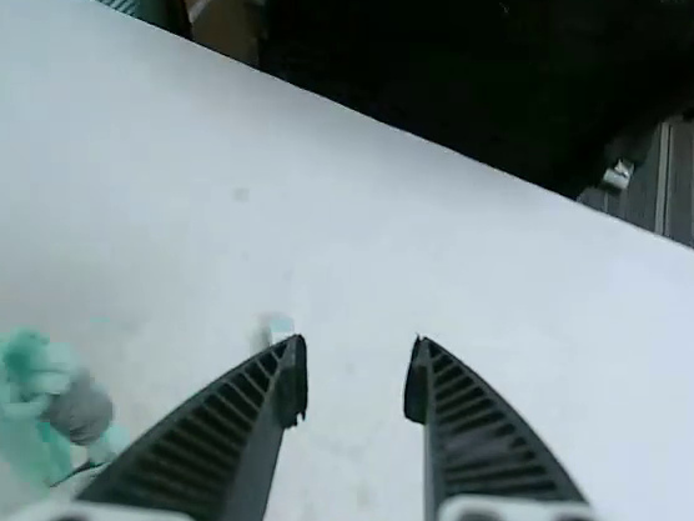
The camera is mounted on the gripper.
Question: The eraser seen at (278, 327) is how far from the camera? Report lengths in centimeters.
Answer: 34.8 centimeters from the camera.

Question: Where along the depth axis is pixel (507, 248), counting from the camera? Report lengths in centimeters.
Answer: About 40.9 centimeters from the camera.

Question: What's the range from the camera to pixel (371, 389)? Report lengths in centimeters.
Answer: I'd say 34.0 centimeters.

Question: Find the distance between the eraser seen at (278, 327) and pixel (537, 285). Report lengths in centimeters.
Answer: About 18.4 centimeters, straight-line.

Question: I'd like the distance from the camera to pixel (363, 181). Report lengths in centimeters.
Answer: About 41.8 centimeters.

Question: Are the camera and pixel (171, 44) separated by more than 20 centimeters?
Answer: Yes.

